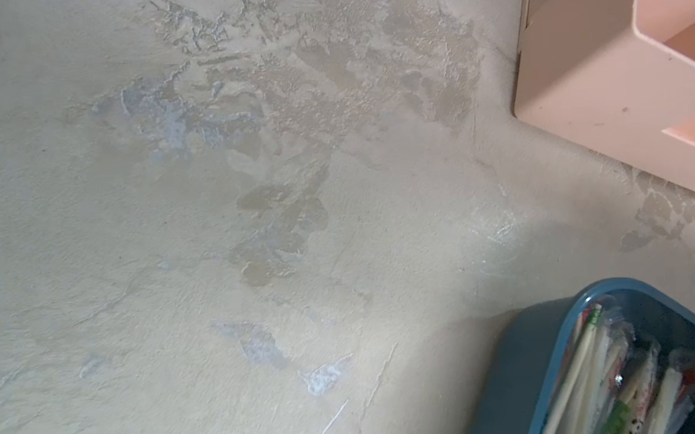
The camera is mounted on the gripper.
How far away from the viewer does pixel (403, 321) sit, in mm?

224 millimeters.

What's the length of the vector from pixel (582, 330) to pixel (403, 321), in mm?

112 millimeters.

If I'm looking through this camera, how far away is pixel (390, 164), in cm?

24.5 centimeters.

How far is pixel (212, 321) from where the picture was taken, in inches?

8.0 inches.

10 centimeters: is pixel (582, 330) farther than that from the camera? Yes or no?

Yes.

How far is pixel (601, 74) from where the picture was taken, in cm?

20.7 centimeters.

